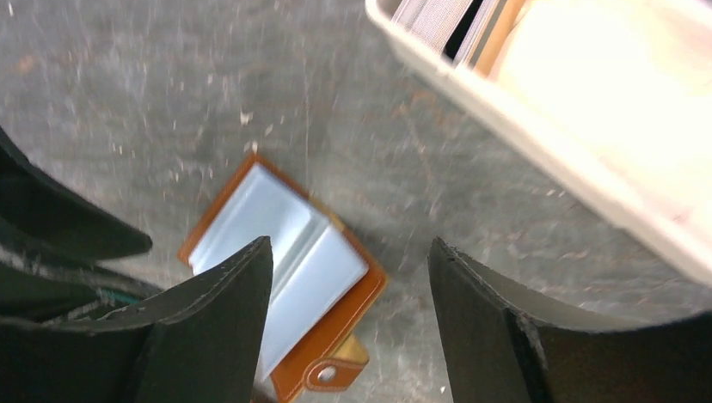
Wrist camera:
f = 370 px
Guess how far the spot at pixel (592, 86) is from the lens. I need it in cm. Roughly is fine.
24 cm.
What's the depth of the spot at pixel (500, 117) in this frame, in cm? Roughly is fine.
21 cm.
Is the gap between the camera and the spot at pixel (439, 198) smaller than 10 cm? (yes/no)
No.
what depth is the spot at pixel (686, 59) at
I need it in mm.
223 mm.
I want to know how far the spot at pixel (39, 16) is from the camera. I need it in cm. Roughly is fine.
34 cm.
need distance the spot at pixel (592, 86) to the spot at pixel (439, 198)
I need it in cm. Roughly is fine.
12 cm.
